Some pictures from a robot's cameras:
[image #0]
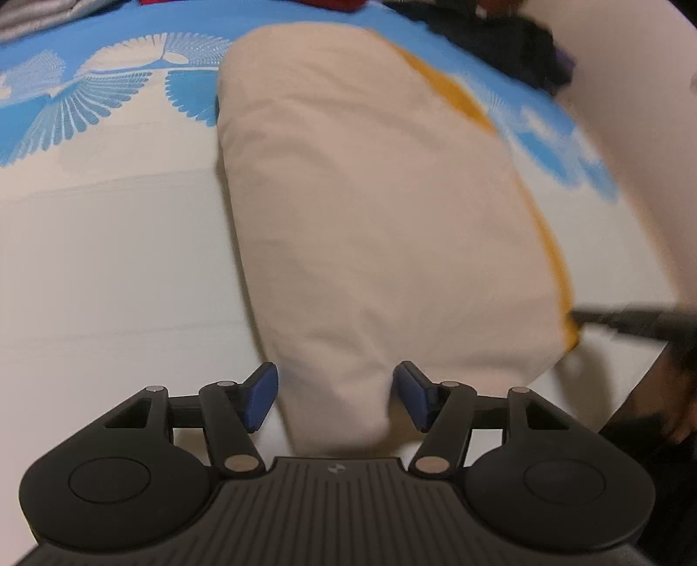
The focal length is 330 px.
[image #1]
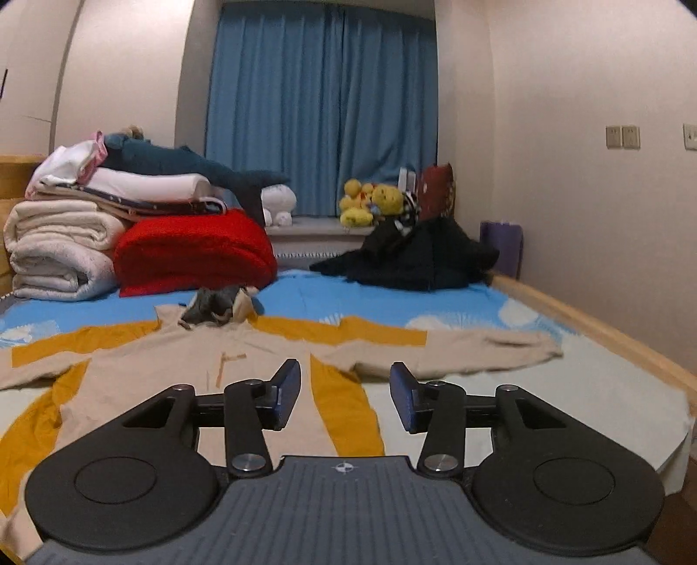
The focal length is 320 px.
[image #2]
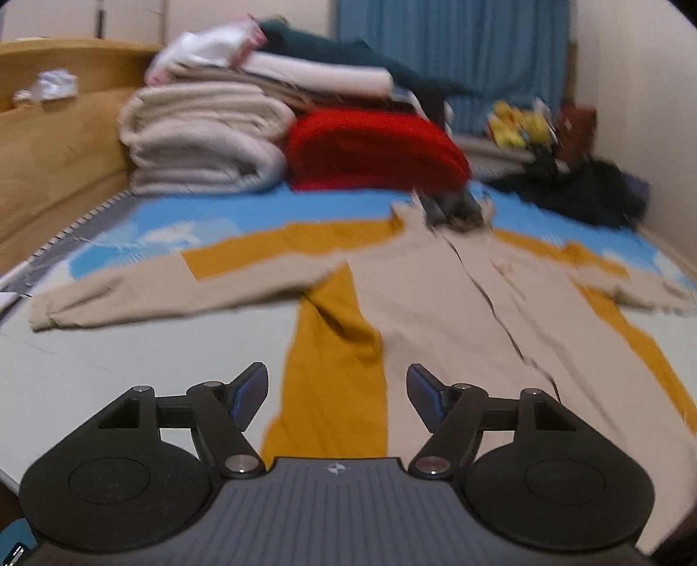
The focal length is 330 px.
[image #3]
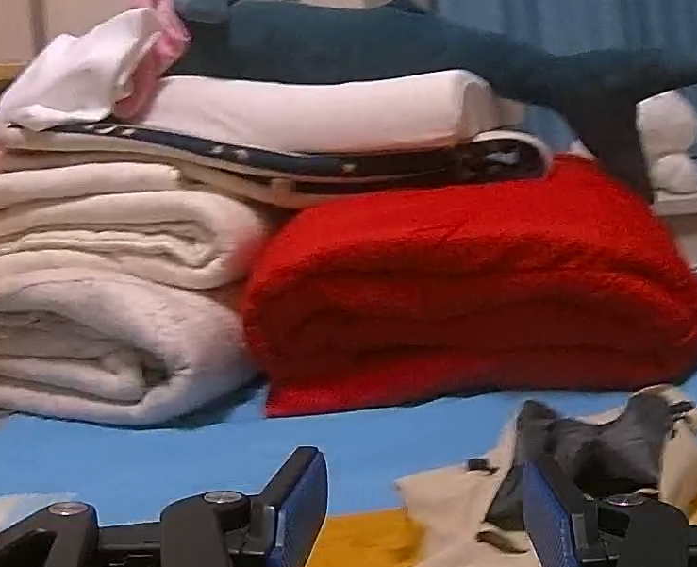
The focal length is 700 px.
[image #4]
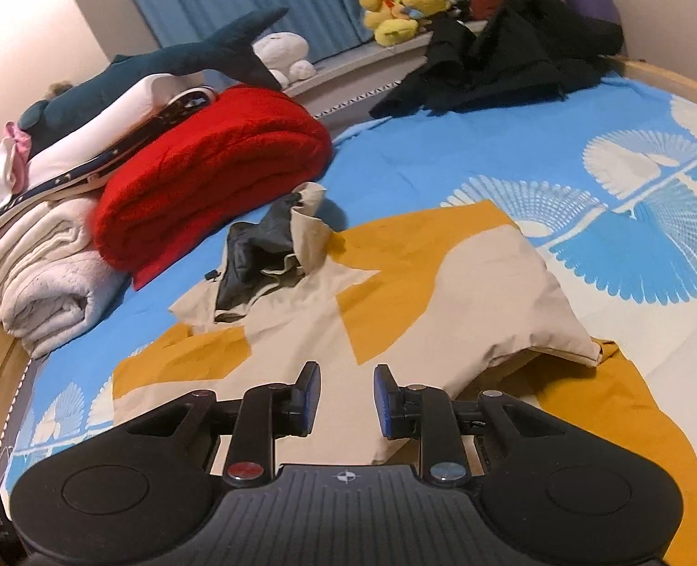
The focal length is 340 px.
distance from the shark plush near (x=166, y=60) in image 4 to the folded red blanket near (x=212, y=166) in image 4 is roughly 36.2 cm
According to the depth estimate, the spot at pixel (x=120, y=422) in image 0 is 7.2 cm from the camera.
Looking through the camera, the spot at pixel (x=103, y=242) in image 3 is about 95.1 cm away.
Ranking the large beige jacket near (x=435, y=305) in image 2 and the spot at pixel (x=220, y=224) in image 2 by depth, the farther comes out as the spot at pixel (x=220, y=224) in image 2.
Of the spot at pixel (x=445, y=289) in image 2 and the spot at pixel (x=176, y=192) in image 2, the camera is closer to the spot at pixel (x=445, y=289) in image 2.
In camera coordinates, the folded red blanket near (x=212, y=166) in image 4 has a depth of 58.9 cm.
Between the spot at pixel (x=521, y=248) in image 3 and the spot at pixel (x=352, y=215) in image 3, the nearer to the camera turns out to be the spot at pixel (x=521, y=248) in image 3.
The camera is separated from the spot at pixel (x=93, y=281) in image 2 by 44.7 cm.
